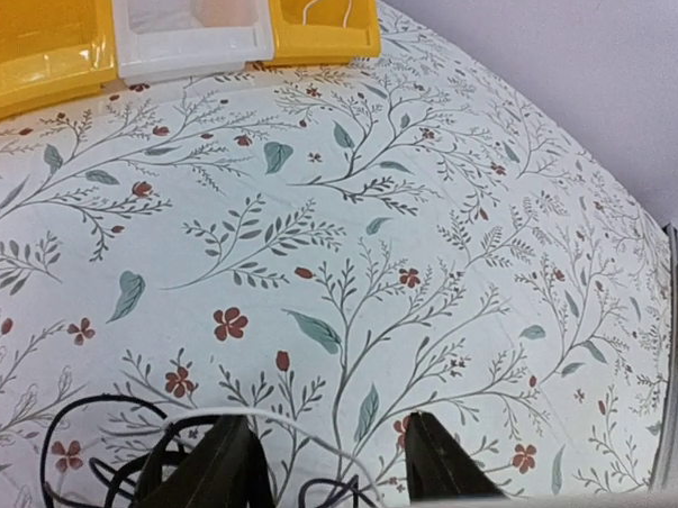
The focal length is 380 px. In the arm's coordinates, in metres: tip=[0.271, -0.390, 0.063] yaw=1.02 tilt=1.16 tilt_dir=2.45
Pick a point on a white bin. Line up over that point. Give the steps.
White bin: pixel (184, 23)
Going straight down, the gripper lands at: (282, 454)
Offset right in the picture ≈ -0.134 m
Offset up in the picture ≈ 0.357 m
Picture right, in the arm's axes = (cos(yaw), sin(yaw)) = (cos(1.02), sin(1.02)) = (0.523, 0.852)
Picture up, in the arm's axes = (-sin(yaw), cos(yaw)) = (-0.852, 0.523)
Move = offset right * picture right + offset up * picture up = -0.134 * (0.523, 0.852) + 0.357 * (-0.852, 0.523) = (-0.374, 0.073) m
Goal = tip + move = (0.271, -0.390) + (-0.374, 0.073) = (-0.103, -0.317) m
Length of the move = sqrt((-0.374)^2 + 0.073^2) = 0.381 m
Lined up before moving (within 0.02 m)? 0.381 >= 0.02, so no
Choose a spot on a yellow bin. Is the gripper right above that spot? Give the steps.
Yellow bin: pixel (324, 16)
Going straight down, the gripper lands at: (282, 454)
Offset right in the picture ≈ 0.005 m
Offset up in the picture ≈ 0.391 m
Picture right, in the arm's axes = (cos(yaw), sin(yaw)) = (cos(1.02), sin(1.02)) = (0.523, 0.852)
Picture up, in the arm's axes = (-sin(yaw), cos(yaw)) = (-0.852, 0.523)
Move = offset right * picture right + offset up * picture up = 0.005 * (0.523, 0.852) + 0.391 * (-0.852, 0.523) = (-0.331, 0.209) m
Goal = tip + move = (0.271, -0.390) + (-0.331, 0.209) = (-0.060, -0.181) m
Length of the move = sqrt((-0.331)^2 + 0.209^2) = 0.391 m
Lined up (within 0.02 m)? 0.391 >= 0.02, so no
